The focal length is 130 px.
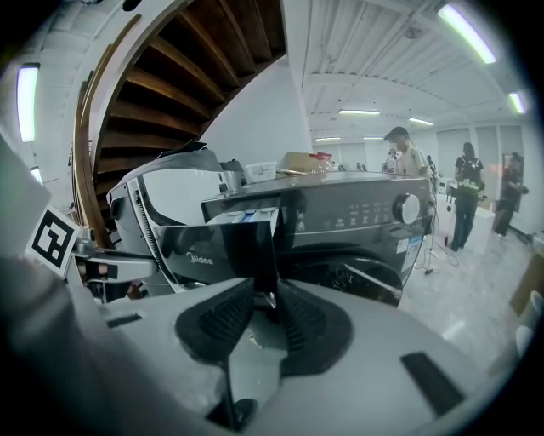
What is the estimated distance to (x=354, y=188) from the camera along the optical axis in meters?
0.207

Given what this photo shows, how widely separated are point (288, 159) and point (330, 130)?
3.563 m

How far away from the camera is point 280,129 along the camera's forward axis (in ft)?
4.575

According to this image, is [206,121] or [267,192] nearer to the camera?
[267,192]

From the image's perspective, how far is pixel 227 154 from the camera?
149.5 cm

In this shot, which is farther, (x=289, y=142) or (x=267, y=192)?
(x=289, y=142)

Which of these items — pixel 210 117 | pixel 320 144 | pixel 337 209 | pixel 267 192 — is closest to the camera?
pixel 337 209

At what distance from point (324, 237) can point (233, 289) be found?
0.684 feet

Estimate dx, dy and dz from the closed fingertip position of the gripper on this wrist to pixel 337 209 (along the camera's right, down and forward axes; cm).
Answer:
(13.7, -6.8, 11.7)

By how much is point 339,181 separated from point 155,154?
1.756 meters

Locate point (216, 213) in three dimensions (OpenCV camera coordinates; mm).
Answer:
(-129, -12, 311)

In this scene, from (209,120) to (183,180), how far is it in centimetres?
140.4

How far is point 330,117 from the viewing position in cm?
274.8

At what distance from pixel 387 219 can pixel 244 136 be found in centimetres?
165.9

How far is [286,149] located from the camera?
1489 millimetres

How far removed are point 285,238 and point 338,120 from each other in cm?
433.0

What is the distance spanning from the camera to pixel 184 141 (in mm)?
1355

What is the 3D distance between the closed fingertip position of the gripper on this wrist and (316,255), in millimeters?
179

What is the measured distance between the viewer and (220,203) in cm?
30.1

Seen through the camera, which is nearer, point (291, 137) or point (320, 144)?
point (291, 137)

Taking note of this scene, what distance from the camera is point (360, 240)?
0.231 m

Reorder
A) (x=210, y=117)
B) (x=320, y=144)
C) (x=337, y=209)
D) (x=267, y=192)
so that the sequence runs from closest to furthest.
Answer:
(x=337, y=209) → (x=267, y=192) → (x=210, y=117) → (x=320, y=144)

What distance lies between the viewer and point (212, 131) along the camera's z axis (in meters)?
1.372

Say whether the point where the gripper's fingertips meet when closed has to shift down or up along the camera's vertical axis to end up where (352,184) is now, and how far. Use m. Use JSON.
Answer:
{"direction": "up", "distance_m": 0.115}

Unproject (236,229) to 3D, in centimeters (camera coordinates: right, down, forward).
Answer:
(-3.0, 1.1, 12.2)

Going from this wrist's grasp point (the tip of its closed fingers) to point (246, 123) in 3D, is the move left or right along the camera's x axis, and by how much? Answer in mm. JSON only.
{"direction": "left", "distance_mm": 255}

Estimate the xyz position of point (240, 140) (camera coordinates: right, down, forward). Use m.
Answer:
(-0.339, -0.954, 1.437)
